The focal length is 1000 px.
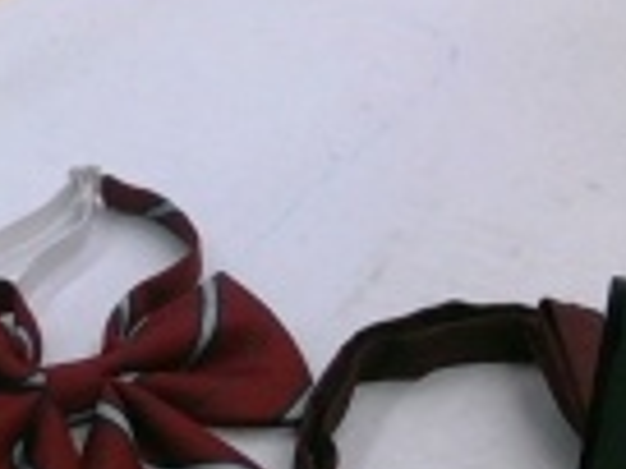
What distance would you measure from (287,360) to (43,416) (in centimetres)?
7.2

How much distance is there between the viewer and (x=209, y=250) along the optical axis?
332 millimetres

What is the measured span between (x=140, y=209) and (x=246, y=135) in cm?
6.5

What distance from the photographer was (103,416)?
252mm

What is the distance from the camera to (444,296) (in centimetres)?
32.5

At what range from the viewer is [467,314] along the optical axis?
29.8 cm

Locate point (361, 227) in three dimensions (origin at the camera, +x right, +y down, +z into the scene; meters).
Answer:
(0.014, -0.002, 0.348)

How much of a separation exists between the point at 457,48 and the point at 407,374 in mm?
200

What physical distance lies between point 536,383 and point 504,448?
2.7 cm

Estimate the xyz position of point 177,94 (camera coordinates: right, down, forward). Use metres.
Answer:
(-0.056, -0.057, 0.407)

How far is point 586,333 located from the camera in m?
0.280

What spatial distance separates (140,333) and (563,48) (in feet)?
0.841

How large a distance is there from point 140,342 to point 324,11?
9.60 inches

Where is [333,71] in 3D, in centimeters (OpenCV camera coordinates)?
(0.6, -6.7, 42.9)

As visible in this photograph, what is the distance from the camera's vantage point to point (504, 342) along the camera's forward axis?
0.985 feet

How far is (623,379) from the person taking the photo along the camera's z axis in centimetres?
10.1

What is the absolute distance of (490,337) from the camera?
0.299 m

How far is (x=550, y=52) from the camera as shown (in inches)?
17.80
